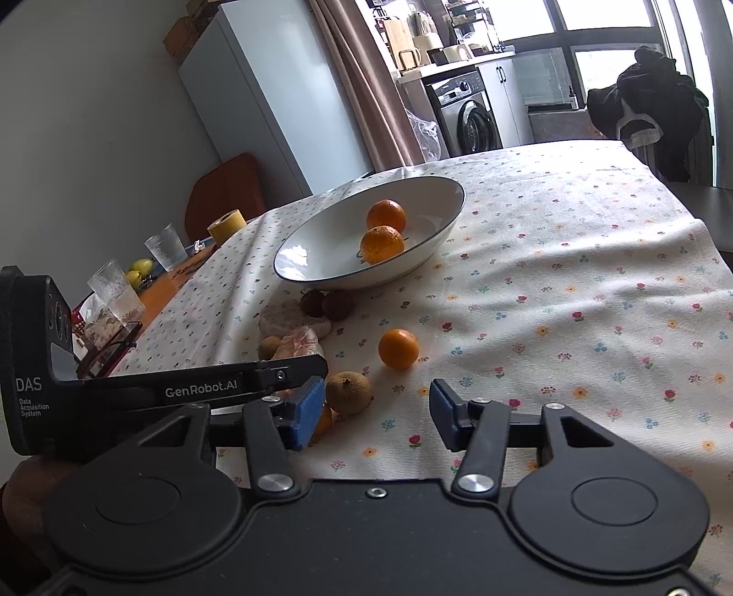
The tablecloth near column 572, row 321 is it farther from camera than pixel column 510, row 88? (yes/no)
no
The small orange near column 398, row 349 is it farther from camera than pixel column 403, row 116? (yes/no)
no
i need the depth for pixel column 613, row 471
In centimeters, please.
5.0 centimeters
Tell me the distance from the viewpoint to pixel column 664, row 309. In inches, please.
6.2 inches
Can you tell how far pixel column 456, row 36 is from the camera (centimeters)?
213.0 centimeters
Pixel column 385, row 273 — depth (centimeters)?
26.9 centimeters
